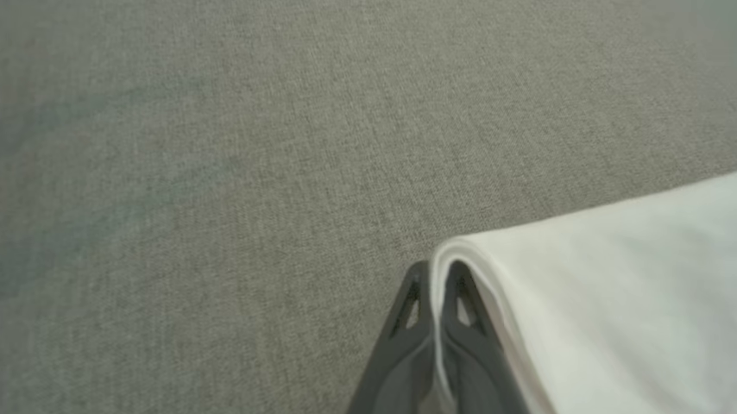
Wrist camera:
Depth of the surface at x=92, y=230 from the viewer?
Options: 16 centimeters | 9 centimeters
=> 16 centimeters
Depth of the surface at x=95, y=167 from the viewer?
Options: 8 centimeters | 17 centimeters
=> 17 centimeters
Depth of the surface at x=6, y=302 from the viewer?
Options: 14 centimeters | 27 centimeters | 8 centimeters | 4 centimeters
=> 14 centimeters
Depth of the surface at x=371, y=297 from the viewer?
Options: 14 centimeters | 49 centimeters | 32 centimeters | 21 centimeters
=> 14 centimeters
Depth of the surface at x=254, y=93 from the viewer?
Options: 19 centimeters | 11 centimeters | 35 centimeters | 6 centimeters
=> 19 centimeters
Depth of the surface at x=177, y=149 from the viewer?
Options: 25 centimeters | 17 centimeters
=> 17 centimeters
